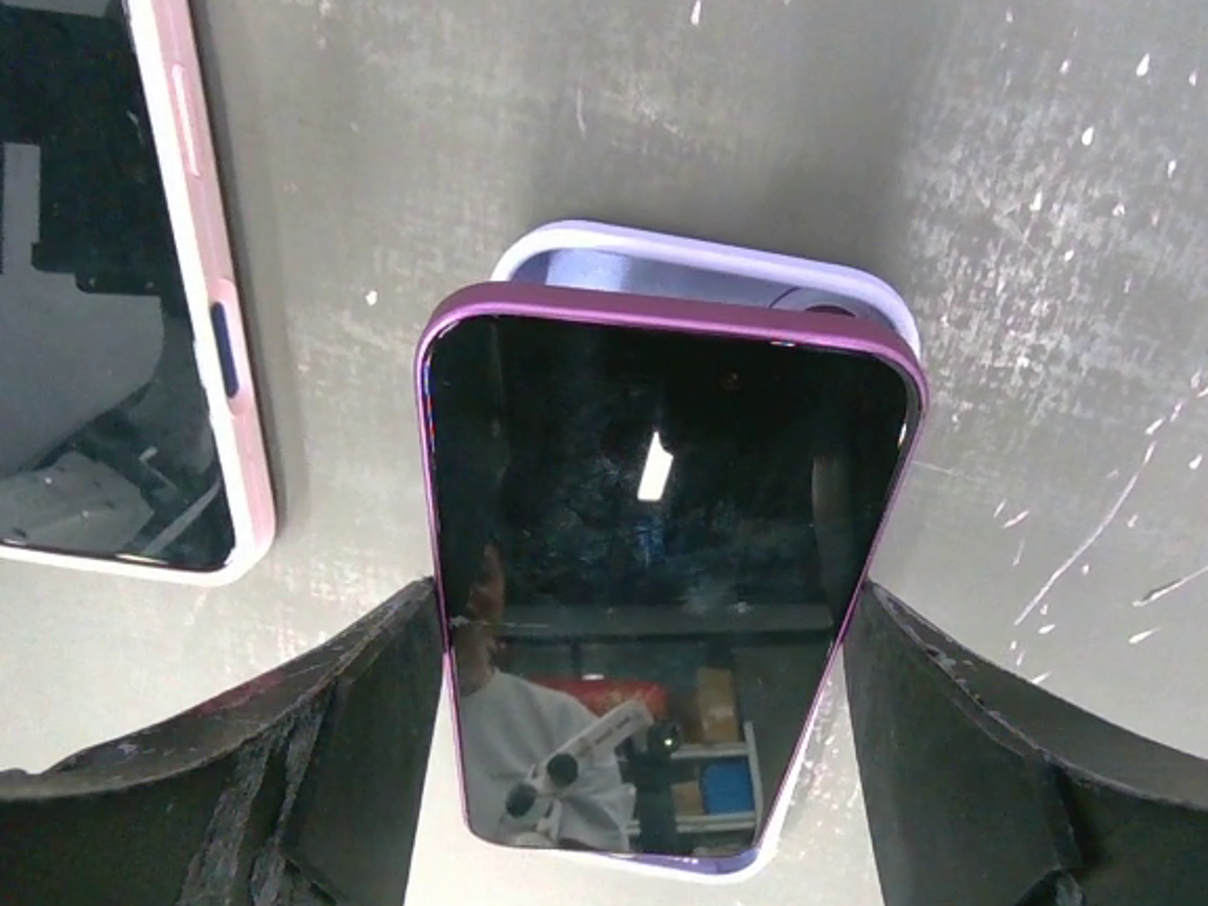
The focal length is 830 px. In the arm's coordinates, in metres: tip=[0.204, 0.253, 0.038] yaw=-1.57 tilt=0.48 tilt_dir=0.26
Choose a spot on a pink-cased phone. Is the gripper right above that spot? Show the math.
Pink-cased phone: at (827, 332)
Spot straight below the gripper: (650, 598)
Offset right in the picture ≈ 0.027 m
Offset up in the picture ≈ 0.053 m
Picture right, in the arm's axes = (cos(yaw), sin(yaw)) = (cos(-1.57), sin(-1.57)) = (0.001, -1.000)
Picture up, in the arm's axes = (-sin(yaw), cos(yaw)) = (1.000, 0.001)
Move = offset right · picture right + offset up · picture up = 0.027 · (0.001, -1.000) + 0.053 · (1.000, 0.001) = (0.053, -0.027) m
New position = tip + move = (0.204, 0.253) + (0.053, -0.027) = (0.257, 0.226) m
Distance to move = √(0.053² + (-0.027)²) = 0.059 m
Lined up (within 0.02 m)? 0.059 ≥ 0.02, so no
